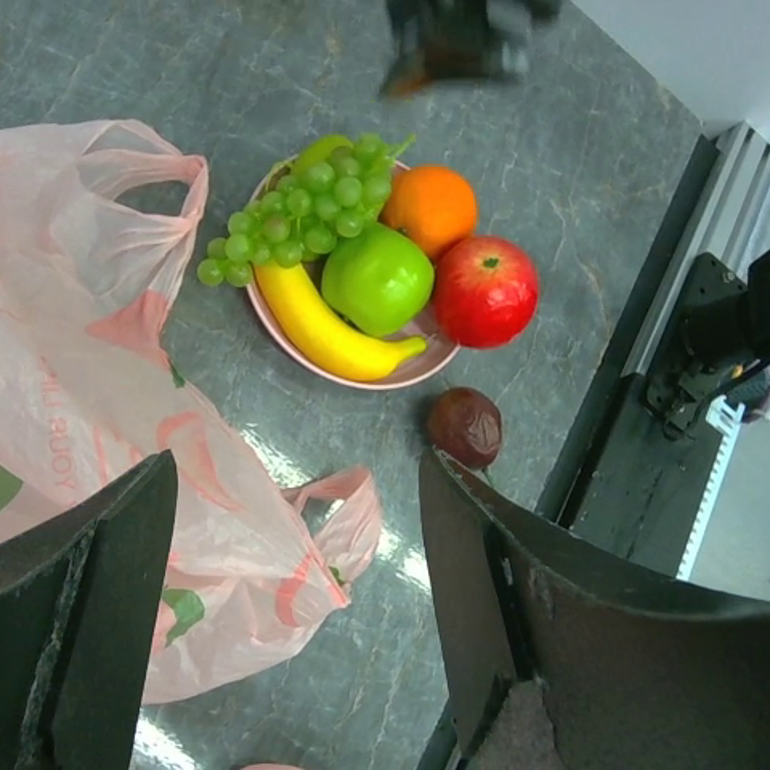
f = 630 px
Question: Suppose a straight sweep across the picture passes the banana at (337, 348) and then the red apple at (488, 284). Does it end on the right or left side?
Options: right | left
Answer: right

Question: From the camera's viewpoint, should the red apple at (488, 284) be moved left or right to close the sideways gap to the banana at (337, 348)?
Options: left | right
Answer: left

